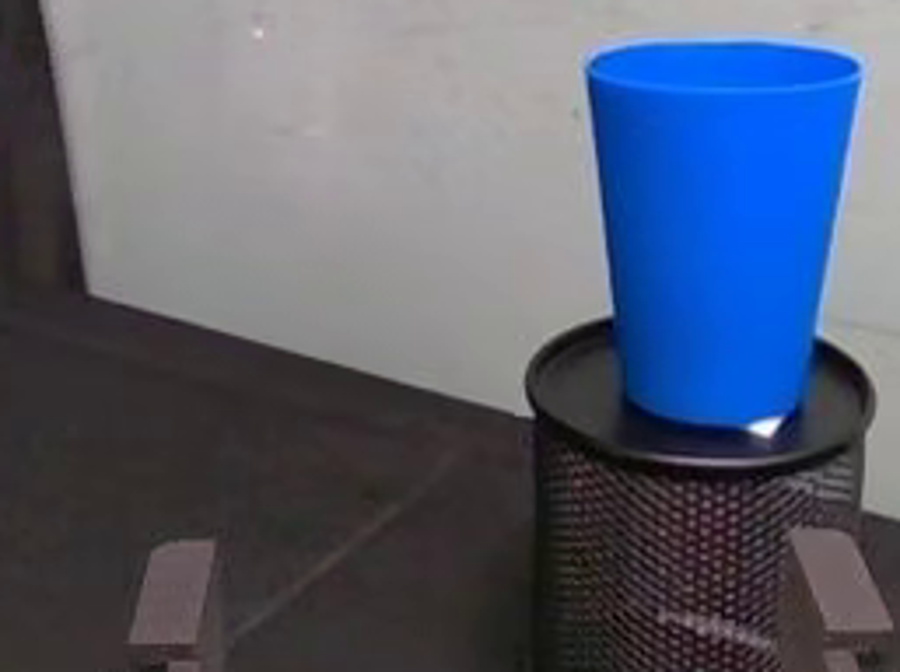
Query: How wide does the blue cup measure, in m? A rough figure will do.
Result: 0.05 m.
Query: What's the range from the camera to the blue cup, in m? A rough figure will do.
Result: 0.30 m.
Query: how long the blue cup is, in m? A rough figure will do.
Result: 0.10 m.
